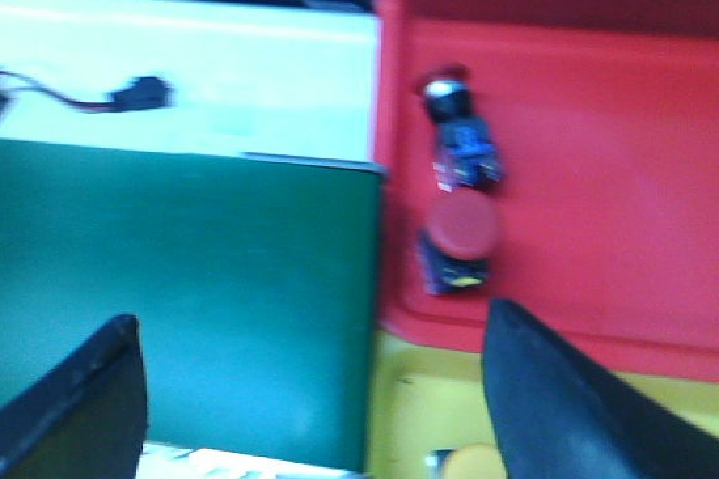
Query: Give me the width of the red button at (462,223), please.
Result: My estimate is 0.035 m.
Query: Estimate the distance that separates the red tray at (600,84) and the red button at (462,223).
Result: About 0.184 m.
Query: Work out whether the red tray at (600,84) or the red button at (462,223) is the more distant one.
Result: The farther one is the red tray.
